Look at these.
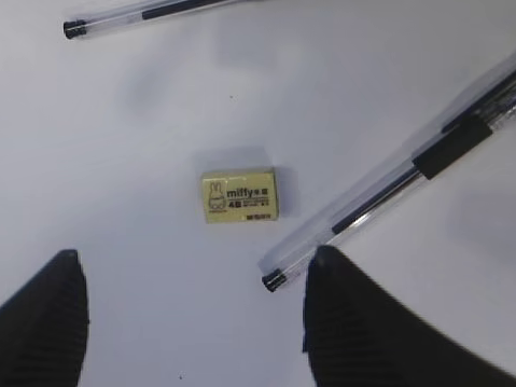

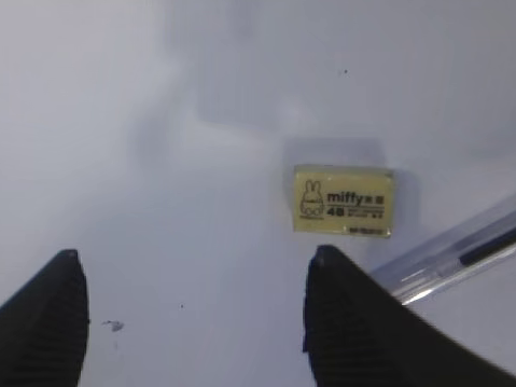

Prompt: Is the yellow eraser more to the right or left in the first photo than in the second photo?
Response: Left.

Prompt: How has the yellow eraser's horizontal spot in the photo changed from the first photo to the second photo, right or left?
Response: Right.

